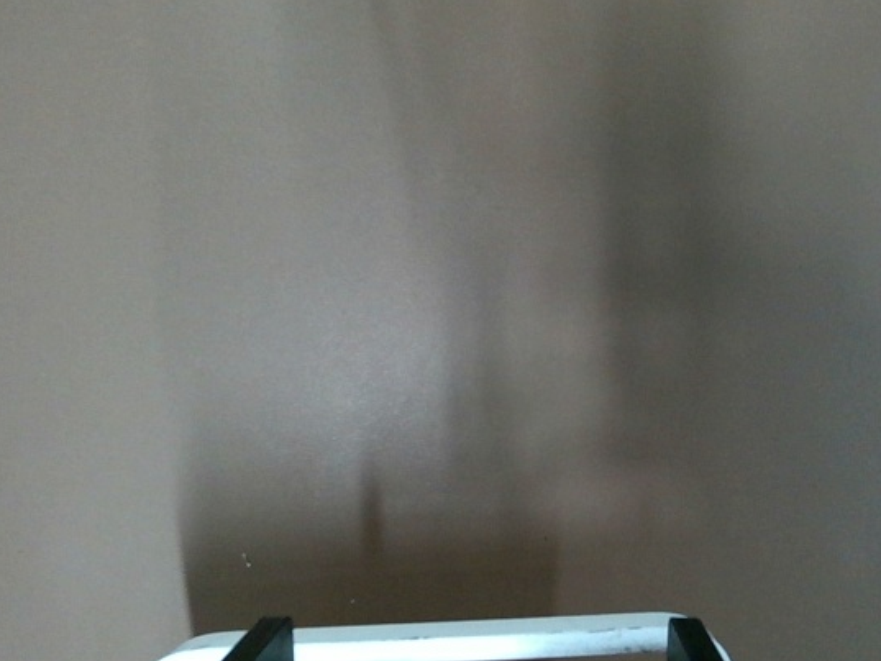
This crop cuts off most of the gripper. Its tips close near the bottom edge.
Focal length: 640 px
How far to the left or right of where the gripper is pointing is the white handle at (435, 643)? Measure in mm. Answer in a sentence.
To line the gripper up with the white handle at (435, 643), it needs to move 13 mm to the left.

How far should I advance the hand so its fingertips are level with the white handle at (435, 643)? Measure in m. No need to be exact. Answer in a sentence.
Looking down the gripper's axis, the fingertips are behind the white handle at (435, 643) by 0.01 m.

